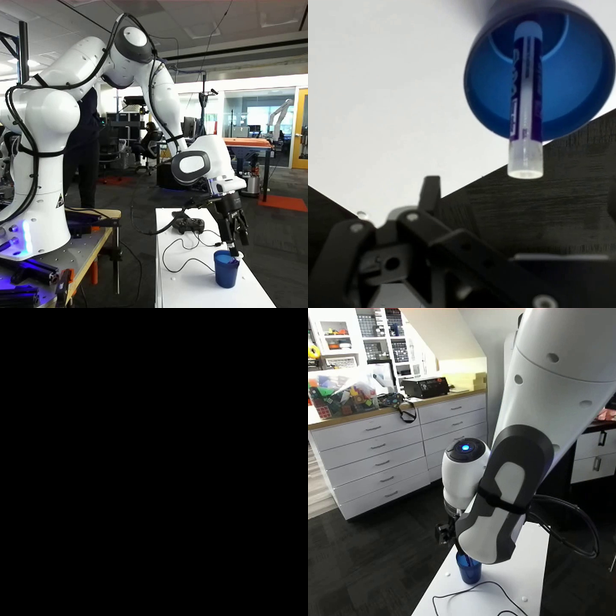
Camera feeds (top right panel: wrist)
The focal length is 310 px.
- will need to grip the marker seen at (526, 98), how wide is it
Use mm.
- Approximately 17 mm
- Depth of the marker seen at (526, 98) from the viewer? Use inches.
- Approximately 7 in
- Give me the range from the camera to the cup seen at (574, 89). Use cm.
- Approximately 19 cm
